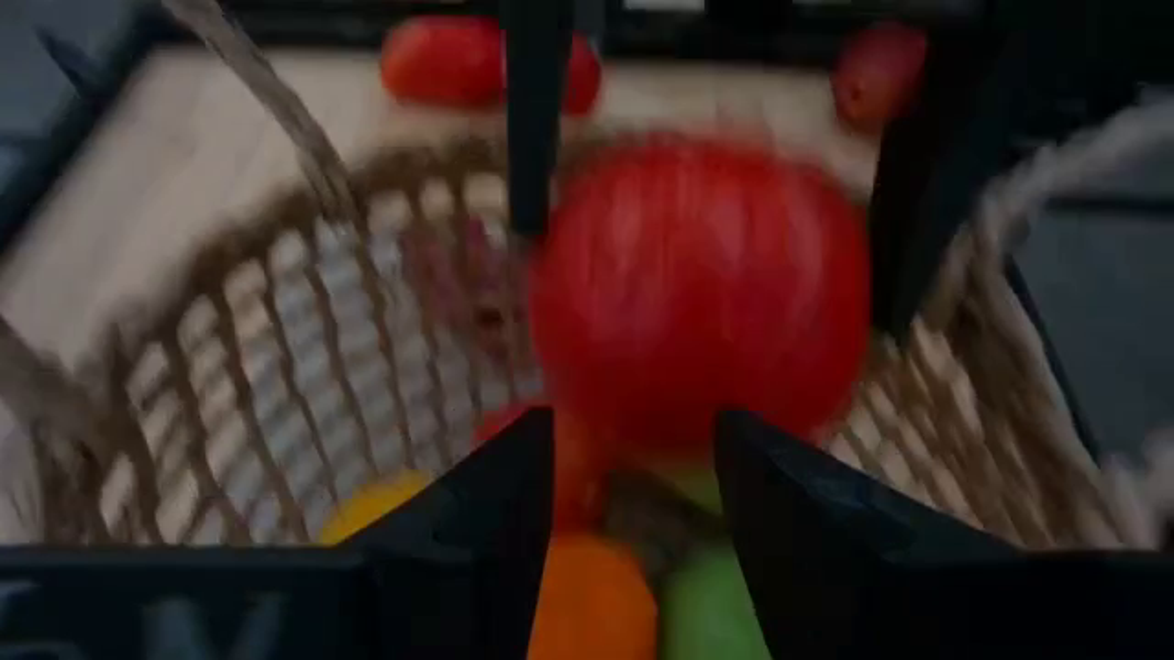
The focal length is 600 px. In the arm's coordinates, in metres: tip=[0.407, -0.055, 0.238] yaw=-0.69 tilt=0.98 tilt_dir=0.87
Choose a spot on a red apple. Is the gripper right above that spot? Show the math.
Red apple: at (697, 292)
Where the gripper would land: (608, 624)
Error right in the image: about 0.011 m
Error up in the image: about 0.027 m
Image right, in the arm's axes = (cos(yaw), sin(yaw)) = (cos(-0.69), sin(-0.69)) = (0.771, -0.637)
Image up, in the arm's axes = (-sin(yaw), cos(yaw)) = (0.637, 0.771)
Move = error right * image right + error up * image up = 0.011 * (0.771, -0.637) + 0.027 * (0.637, 0.771) = (0.026, 0.014) m
New position = tip + move = (0.407, -0.055) + (0.026, 0.014) = (0.433, -0.041) m
Distance to move = sqrt(0.026^2 + 0.014^2) = 0.030 m
Lined up (within 0.02 m)? 0.030 >= 0.02, so no
